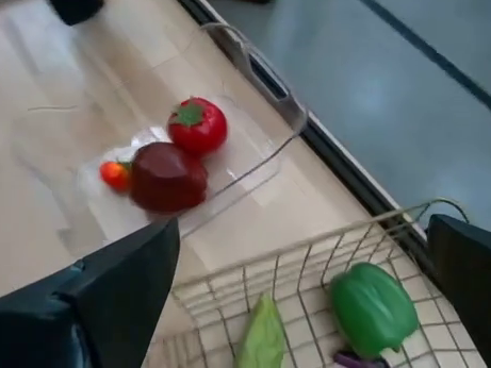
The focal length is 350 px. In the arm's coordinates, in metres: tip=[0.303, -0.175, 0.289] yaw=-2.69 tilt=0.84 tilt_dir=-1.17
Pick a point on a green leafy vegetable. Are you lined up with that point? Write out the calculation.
Green leafy vegetable: at (265, 336)
Spot straight below the gripper: (260, 315)
Error right in the image ≈ 0.004 m
Error up in the image ≈ -0.019 m
Image right, in the arm's axes = (cos(yaw), sin(yaw)) = (cos(-2.69), sin(-2.69)) = (-0.900, -0.436)
Image up, in the arm's axes = (-sin(yaw), cos(yaw)) = (0.436, -0.900)
Move = error right · image right + error up · image up = 0.004 · (-0.900, -0.436) + (-0.019) · (0.436, -0.900) = (-0.012, 0.015) m
Target = tip + move = (0.303, -0.175) + (-0.012, 0.015) = (0.291, -0.160) m
Length of the move = √((-0.012)² + 0.015²) = 0.019 m
Lined up (within 0.02 m)? 0.019 < 0.02, so yes
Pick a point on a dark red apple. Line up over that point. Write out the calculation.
Dark red apple: at (169, 177)
Spot straight below the gripper: (260, 315)
Error right in the image ≈ -0.094 m
Error up in the image ≈ 0.125 m
Image right, in the arm's axes = (cos(yaw), sin(yaw)) = (cos(-2.69), sin(-2.69)) = (-0.900, -0.436)
Image up, in the arm's axes = (-sin(yaw), cos(yaw)) = (0.436, -0.900)
Move = error right · image right + error up · image up = -0.094 · (-0.900, -0.436) + 0.125 · (0.436, -0.900) = (0.139, -0.072) m
Target = tip + move = (0.303, -0.175) + (0.139, -0.072) = (0.442, -0.247) m
Length of the move = √(0.139² + (-0.072)²) = 0.157 m
Already lined up (within 0.02 m)? 0.157 ≥ 0.02, so no
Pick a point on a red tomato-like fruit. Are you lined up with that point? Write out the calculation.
Red tomato-like fruit: at (198, 126)
Spot straight below the gripper: (260, 315)
Error right in the image ≈ -0.073 m
Error up in the image ≈ 0.190 m
Image right, in the arm's axes = (cos(yaw), sin(yaw)) = (cos(-2.69), sin(-2.69)) = (-0.900, -0.436)
Image up, in the arm's axes = (-sin(yaw), cos(yaw)) = (0.436, -0.900)
Move = error right · image right + error up · image up = -0.073 · (-0.900, -0.436) + 0.190 · (0.436, -0.900) = (0.149, -0.139) m
Target = tip + move = (0.303, -0.175) + (0.149, -0.139) = (0.452, -0.314) m
Length of the move = √(0.149² + (-0.139)²) = 0.204 m
Lined up (within 0.02 m)? 0.204 ≥ 0.02, so no
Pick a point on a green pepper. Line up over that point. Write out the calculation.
Green pepper: at (373, 306)
Spot straight below the gripper: (260, 315)
Error right in the image ≈ 0.102 m
Error up in the image ≈ 0.006 m
Image right, in the arm's axes = (cos(yaw), sin(yaw)) = (cos(-2.69), sin(-2.69)) = (-0.900, -0.436)
Image up, in the arm's axes = (-sin(yaw), cos(yaw)) = (0.436, -0.900)
Move = error right · image right + error up · image up = 0.102 · (-0.900, -0.436) + 0.006 · (0.436, -0.900) = (-0.089, -0.050) m
Target = tip + move = (0.303, -0.175) + (-0.089, -0.050) = (0.214, -0.225) m
Length of the move = √((-0.089)² + (-0.050)²) = 0.102 m
Already lined up (within 0.02 m)? 0.102 ≥ 0.02, so no
